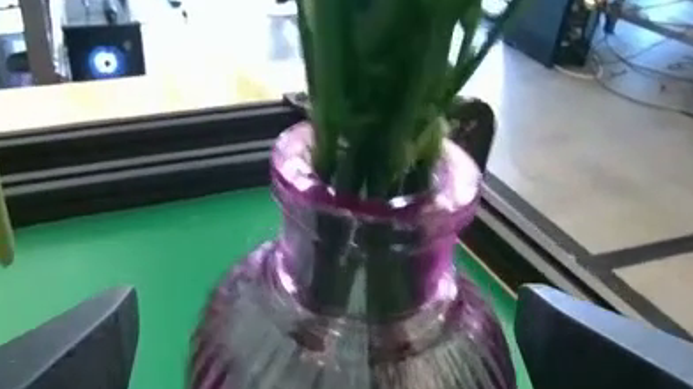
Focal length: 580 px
The distance from the camera to the ribbed pink vase near [350, 370] is eight centimetres.
